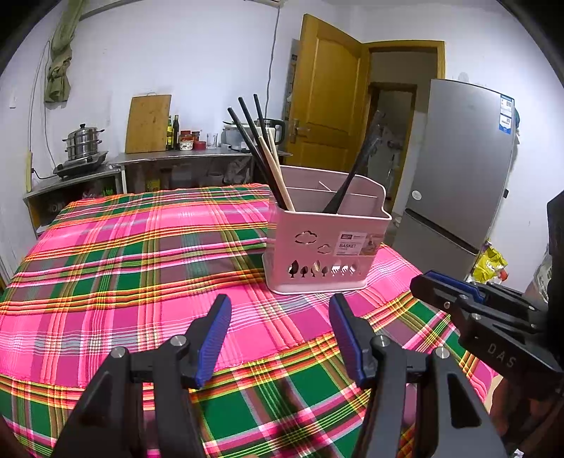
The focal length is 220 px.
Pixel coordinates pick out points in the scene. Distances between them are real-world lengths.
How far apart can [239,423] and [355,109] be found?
6.900 ft

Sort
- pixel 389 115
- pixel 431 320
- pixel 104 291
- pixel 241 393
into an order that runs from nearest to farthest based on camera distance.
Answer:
pixel 241 393 → pixel 104 291 → pixel 431 320 → pixel 389 115

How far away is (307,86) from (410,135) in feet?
5.83

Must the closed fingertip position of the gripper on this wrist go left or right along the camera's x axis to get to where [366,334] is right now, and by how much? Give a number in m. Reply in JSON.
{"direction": "right", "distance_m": 0.037}

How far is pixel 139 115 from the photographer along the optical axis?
108.9cm

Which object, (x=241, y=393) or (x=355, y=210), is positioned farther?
(x=355, y=210)

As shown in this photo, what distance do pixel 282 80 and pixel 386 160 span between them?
2659 mm

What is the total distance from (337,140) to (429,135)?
971mm

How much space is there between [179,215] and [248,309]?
0.28 meters

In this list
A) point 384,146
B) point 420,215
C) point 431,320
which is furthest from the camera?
point 384,146

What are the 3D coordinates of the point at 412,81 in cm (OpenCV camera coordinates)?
(175.9, -211.1, 185.1)

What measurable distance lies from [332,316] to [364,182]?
0.812 feet

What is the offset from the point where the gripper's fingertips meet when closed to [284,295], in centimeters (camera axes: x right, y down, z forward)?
(0.8, 3.1, 13.4)

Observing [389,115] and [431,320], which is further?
[389,115]

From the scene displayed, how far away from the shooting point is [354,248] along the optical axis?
9.89 inches

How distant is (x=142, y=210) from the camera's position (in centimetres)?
42.6

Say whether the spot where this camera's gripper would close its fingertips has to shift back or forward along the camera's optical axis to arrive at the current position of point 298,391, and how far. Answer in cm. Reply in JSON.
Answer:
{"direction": "forward", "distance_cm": 2.3}

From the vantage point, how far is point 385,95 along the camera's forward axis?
2506 mm

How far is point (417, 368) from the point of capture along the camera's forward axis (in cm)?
6.0

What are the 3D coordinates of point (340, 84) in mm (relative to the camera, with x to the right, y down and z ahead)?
(512, -1305, 1388)

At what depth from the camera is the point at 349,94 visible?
1.48m

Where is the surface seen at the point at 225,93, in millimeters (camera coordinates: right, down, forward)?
(-408, -1142, 1348)

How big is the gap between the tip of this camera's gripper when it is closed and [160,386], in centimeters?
8.9

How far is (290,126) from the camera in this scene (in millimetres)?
1403

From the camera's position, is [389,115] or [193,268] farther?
[389,115]

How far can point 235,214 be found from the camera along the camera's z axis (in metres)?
0.45

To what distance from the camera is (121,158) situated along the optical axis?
1.00 meters
